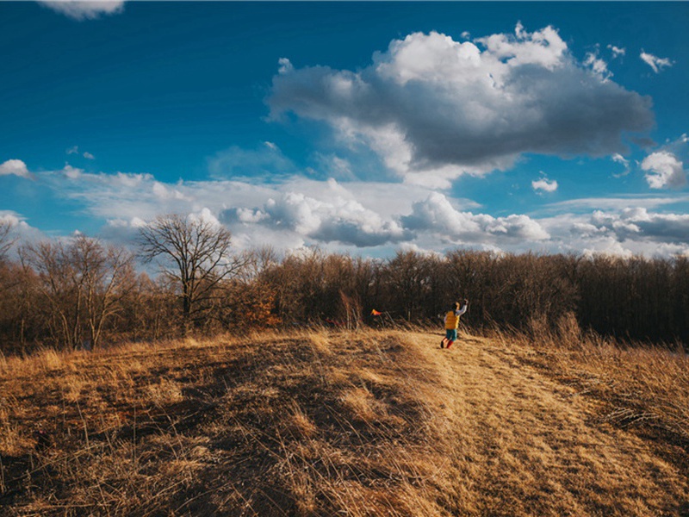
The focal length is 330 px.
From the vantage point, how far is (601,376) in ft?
27.6

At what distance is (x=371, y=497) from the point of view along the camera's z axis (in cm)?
368

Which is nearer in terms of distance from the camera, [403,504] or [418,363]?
[403,504]

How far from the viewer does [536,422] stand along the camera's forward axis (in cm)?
582

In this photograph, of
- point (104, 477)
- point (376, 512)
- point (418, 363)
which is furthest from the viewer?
point (418, 363)

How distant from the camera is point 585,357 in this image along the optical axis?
1044 centimetres

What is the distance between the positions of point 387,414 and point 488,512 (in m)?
2.33

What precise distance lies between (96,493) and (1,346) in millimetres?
47148

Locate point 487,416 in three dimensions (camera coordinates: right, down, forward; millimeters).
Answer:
(2573, 2835, 5977)

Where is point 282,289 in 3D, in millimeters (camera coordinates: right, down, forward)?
(-7076, 3612, 38281)

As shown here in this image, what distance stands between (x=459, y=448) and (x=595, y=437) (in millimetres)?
2471

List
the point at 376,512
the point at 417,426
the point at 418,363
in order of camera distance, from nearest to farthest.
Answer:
the point at 376,512 < the point at 417,426 < the point at 418,363

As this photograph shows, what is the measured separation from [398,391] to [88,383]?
8.16 meters

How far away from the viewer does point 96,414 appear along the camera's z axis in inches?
274

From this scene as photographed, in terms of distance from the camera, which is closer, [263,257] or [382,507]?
[382,507]

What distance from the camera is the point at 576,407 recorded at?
6660mm

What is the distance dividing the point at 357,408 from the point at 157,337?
29.9 meters

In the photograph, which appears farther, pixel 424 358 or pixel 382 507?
pixel 424 358

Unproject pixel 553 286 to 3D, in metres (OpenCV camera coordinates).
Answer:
(23.98, 3.21, 38.25)

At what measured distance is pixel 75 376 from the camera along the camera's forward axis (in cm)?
951

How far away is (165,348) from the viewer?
12.6 m

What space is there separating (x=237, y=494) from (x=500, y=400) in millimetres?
5277

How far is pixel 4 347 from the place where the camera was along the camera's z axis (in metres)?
35.9
